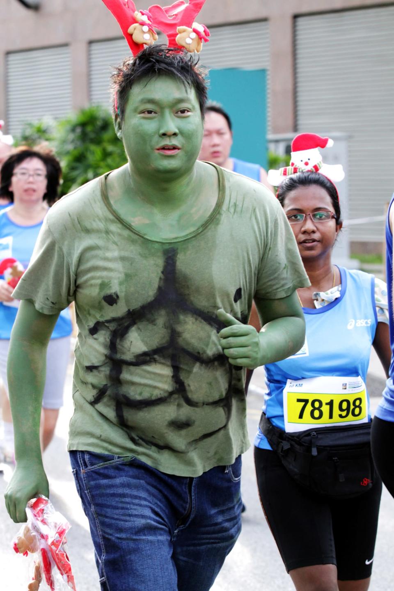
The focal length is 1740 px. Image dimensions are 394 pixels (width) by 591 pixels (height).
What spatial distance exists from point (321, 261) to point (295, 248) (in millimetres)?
1515

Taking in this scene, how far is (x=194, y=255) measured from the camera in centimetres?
486

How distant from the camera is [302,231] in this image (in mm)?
6723

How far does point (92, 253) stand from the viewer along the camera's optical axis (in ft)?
15.9

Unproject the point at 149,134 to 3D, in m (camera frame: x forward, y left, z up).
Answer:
(4.68, 0.13, 0.43)

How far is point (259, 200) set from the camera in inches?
200

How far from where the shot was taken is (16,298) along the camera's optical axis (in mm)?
4934

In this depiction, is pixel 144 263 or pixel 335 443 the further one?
pixel 335 443

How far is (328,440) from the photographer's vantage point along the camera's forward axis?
6199 mm

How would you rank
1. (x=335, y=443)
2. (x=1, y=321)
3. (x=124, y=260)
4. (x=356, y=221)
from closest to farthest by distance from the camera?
1. (x=124, y=260)
2. (x=335, y=443)
3. (x=1, y=321)
4. (x=356, y=221)

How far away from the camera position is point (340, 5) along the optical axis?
40125 mm

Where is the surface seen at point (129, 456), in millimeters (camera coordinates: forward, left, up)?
(4922, 189, -455)

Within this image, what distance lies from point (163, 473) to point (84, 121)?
95.5 feet

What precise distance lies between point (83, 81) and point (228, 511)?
44345 mm

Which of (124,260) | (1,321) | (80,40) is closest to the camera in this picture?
(124,260)

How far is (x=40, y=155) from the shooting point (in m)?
12.6

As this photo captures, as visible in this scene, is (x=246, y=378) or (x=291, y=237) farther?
(x=246, y=378)

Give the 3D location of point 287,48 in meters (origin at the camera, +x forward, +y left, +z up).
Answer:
(42.03, -2.17, 5.96)

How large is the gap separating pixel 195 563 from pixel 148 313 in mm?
833

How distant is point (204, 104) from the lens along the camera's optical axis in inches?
199

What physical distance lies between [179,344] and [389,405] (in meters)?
0.66

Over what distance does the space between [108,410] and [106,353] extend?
16 cm
